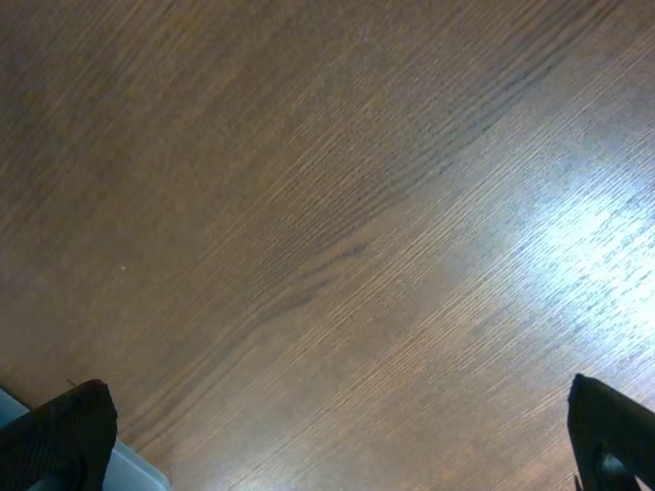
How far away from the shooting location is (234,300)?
30.8 centimetres

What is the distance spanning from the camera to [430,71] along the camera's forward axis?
270mm

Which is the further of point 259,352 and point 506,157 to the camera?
point 259,352

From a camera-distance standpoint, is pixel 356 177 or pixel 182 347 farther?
pixel 182 347

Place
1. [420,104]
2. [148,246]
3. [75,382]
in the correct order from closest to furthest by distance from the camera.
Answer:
[420,104] → [148,246] → [75,382]

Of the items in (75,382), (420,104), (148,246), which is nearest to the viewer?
(420,104)

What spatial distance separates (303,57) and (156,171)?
11.8 centimetres

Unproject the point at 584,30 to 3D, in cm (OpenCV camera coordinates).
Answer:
(15.5, -13.0, 26.5)

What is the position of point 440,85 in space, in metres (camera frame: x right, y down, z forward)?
(0.069, -0.099, 0.272)

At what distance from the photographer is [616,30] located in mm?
265

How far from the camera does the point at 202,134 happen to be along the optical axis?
278mm

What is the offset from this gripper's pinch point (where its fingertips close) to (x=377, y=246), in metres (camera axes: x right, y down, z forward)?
(0.034, -0.034, 0.204)

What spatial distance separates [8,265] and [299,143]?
216mm

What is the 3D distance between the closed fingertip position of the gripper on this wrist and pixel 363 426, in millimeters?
263

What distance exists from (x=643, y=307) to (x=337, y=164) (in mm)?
239

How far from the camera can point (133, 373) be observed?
0.322 metres

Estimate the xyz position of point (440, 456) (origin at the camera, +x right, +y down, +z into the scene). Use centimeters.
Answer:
(8.7, 16.3, 34.3)

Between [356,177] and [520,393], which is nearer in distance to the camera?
[356,177]

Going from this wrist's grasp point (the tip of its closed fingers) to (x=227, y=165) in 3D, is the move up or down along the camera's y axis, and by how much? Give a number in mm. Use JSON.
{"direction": "up", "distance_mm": 86}

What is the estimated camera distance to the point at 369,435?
337 millimetres

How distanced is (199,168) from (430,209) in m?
0.152

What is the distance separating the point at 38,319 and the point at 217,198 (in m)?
0.158

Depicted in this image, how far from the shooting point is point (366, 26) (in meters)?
0.263

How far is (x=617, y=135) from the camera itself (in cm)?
28.1

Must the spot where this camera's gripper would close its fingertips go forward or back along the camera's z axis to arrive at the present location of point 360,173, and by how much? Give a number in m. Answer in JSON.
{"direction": "forward", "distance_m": 0.191}

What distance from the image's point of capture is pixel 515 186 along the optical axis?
0.947 ft

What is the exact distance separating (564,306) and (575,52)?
16.7cm
